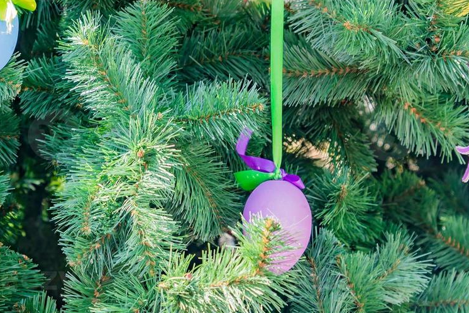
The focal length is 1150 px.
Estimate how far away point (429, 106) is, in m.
0.798
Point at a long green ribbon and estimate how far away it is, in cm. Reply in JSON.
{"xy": [278, 25], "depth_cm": 75.6}
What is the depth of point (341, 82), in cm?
78.5
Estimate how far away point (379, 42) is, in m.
0.734
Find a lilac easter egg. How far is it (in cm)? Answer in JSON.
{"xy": [286, 215], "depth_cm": 72.2}
